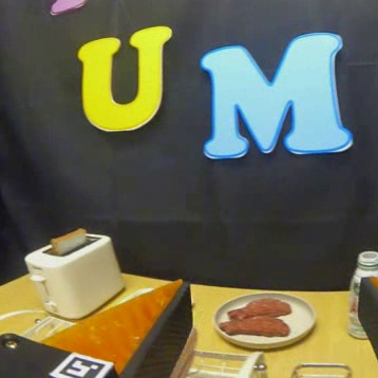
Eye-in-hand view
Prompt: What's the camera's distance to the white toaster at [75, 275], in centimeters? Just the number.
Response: 67.7

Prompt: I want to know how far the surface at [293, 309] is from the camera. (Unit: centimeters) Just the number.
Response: 62.0

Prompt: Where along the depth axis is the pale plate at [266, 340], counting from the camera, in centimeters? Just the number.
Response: 53.3

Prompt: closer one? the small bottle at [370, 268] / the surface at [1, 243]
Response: small bottle at [370, 268]

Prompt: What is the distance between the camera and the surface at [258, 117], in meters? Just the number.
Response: 0.741

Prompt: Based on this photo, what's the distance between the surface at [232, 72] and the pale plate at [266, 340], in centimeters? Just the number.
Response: 64.3

